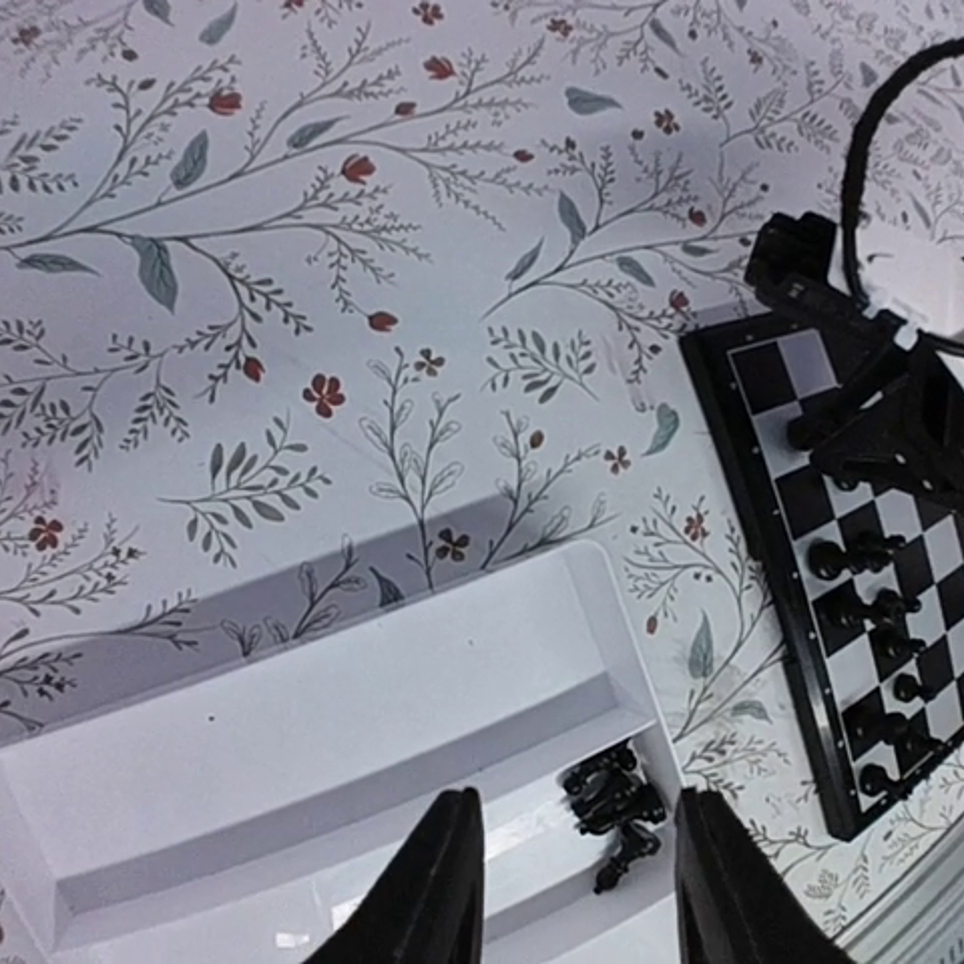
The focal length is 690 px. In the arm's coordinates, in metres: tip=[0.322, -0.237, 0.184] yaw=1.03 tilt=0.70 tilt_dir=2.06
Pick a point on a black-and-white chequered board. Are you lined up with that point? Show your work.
Black-and-white chequered board: pixel (766, 370)
Spot straight below the gripper: (403, 665)
Offset right in the picture ≈ 0.167 m
Offset up in the picture ≈ 0.132 m
Picture right, in the arm's axes = (cos(yaw), sin(yaw)) = (cos(1.03), sin(1.03)) = (0.515, 0.857)
Picture up, in the arm's axes = (-sin(yaw), cos(yaw)) = (-0.857, 0.515)
Move = offset right × picture right + offset up × picture up = 0.167 × (0.515, 0.857) + 0.132 × (-0.857, 0.515) = (-0.027, 0.211) m
New position = tip + move = (0.322, -0.237) + (-0.027, 0.211) = (0.295, -0.026) m
Distance to move = √((-0.027)² + 0.211²) = 0.213 m
Lined up (within 0.02 m)? 0.213 ≥ 0.02, so no
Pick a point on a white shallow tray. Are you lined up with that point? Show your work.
White shallow tray: pixel (215, 818)
Spot straight below the gripper: (403, 665)
Offset right in the picture ≈ -0.079 m
Offset up in the picture ≈ -0.063 m
Picture right, in the arm's axes = (cos(yaw), sin(yaw)) = (cos(1.03), sin(1.03)) = (0.515, 0.857)
Picture up, in the arm's axes = (-sin(yaw), cos(yaw)) = (-0.857, 0.515)
Move = offset right × picture right + offset up × picture up = -0.079 × (0.515, 0.857) + (-0.063) × (-0.857, 0.515) = (0.013, -0.100) m
New position = tip + move = (0.322, -0.237) + (0.013, -0.100) = (0.335, -0.337) m
Distance to move = √(0.013² + (-0.100)²) = 0.101 m
Lined up (within 0.02 m)? 0.101 ≥ 0.02, so no
